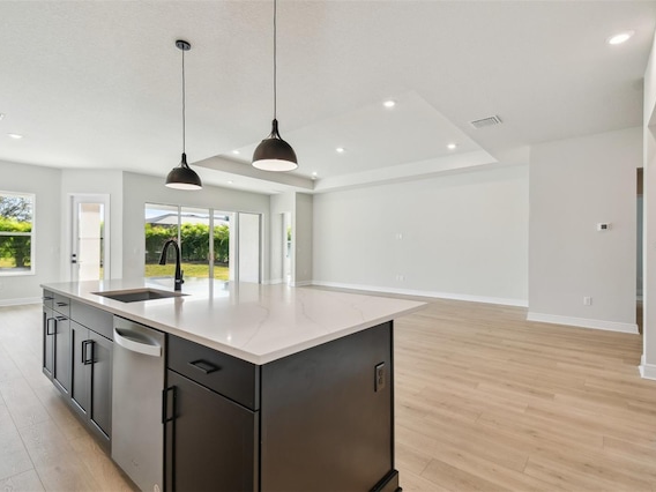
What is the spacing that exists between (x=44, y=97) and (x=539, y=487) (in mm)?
5397

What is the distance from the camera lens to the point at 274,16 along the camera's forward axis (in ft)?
7.54

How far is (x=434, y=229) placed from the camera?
7.68 meters

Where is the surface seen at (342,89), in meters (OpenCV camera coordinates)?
(0.15, -1.60, 3.38)

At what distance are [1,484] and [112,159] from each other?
5.74 meters

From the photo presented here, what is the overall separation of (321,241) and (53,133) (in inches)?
261

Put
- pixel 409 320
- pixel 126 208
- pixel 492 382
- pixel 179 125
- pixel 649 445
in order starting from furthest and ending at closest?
pixel 126 208
pixel 409 320
pixel 179 125
pixel 492 382
pixel 649 445

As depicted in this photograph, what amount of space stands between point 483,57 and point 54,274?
8.39m

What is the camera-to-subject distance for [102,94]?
352 cm

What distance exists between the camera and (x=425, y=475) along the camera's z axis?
5.83 feet

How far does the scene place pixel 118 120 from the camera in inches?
168

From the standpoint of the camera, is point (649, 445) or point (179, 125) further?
point (179, 125)

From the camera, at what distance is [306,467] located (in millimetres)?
1210

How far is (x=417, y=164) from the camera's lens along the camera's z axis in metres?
7.16

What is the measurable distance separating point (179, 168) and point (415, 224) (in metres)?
6.07

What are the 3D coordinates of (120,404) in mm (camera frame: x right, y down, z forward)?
(-1052, 805, 1667)

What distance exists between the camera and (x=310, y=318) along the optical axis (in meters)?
1.47

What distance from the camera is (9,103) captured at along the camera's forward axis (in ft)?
12.2

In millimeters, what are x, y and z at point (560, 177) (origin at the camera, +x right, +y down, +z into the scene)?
(3509, -1037, 5016)

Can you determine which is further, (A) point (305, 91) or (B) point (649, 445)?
(A) point (305, 91)

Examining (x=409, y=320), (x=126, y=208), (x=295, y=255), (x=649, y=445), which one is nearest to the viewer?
(x=649, y=445)

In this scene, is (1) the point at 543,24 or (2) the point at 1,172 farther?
(2) the point at 1,172

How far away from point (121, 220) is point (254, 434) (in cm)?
724
